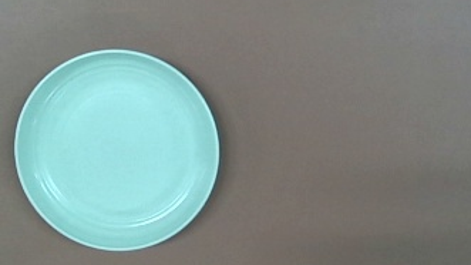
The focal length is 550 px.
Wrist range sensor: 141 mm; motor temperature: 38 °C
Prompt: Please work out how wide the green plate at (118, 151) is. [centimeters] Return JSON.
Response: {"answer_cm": 19.9}

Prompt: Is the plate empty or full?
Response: The plate is empty.

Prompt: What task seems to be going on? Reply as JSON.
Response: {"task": "unclear, possibly picking up or placing something on a plate"}

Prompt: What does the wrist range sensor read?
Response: The wrist range sensor reads 141 mm.

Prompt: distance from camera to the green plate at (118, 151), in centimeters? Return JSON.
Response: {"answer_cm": 55.6}

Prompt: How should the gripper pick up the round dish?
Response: Grip it gently by the rim and keep it level as you lift.

